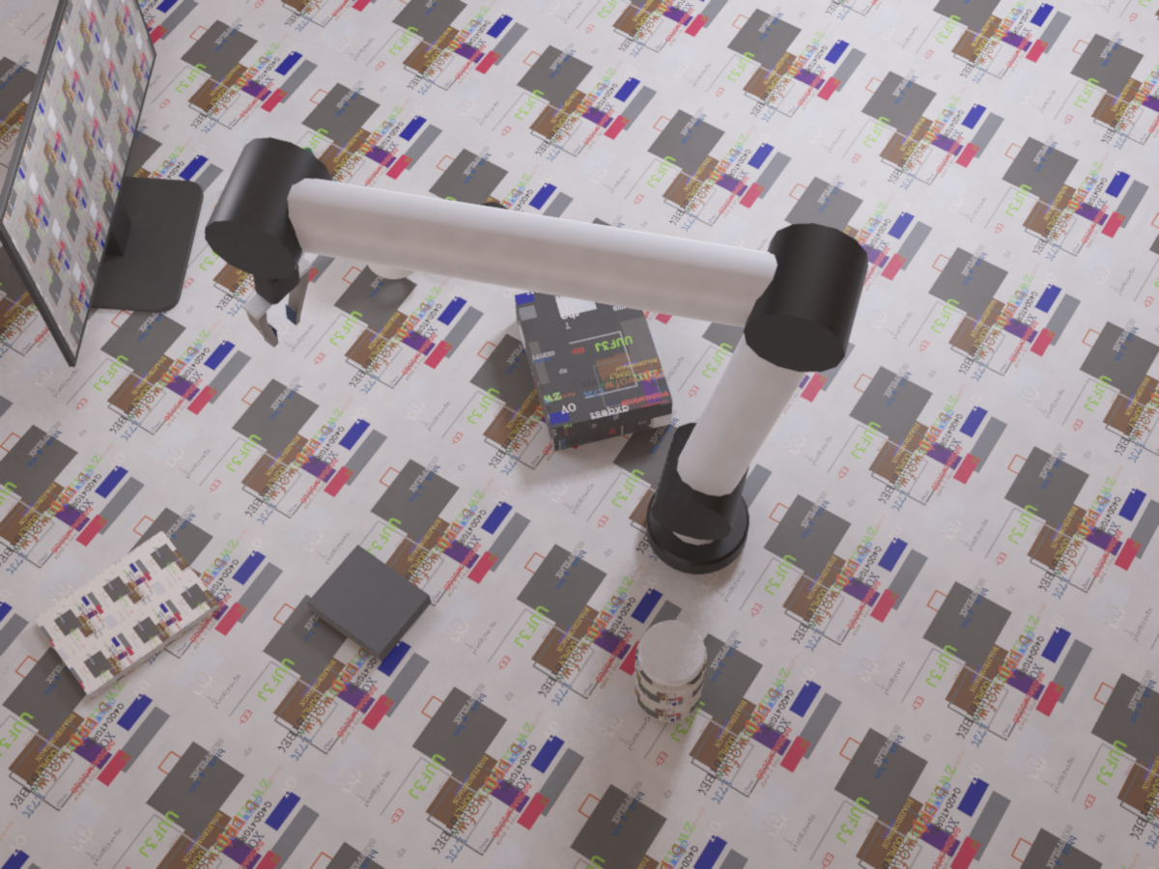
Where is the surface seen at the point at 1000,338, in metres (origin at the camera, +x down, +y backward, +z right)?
(-0.131, -2.336, 0.571)

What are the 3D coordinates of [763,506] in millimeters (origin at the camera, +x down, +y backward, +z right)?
(93, -2223, 238)

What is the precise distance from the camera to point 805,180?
246.3cm

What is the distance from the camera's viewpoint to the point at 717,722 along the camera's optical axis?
2.088m

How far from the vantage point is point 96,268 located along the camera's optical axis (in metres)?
2.266

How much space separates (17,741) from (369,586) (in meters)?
0.461

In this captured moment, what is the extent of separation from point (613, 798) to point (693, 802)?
0.095 meters

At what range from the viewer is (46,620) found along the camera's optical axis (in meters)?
2.143

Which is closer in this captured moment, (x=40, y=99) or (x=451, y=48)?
(x=40, y=99)

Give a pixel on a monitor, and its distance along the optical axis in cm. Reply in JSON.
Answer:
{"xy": [86, 178], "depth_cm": 220.4}

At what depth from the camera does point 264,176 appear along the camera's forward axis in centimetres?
174.7

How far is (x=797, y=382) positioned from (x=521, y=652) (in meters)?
0.566

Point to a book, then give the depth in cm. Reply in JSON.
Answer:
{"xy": [127, 614], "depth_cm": 214.5}

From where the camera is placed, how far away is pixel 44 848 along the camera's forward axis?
79.77 inches

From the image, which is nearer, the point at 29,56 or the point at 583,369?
the point at 583,369

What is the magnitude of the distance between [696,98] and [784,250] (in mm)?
933

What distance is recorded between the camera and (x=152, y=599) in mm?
2155

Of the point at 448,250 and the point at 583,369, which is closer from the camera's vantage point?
the point at 448,250

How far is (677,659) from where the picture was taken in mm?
1980
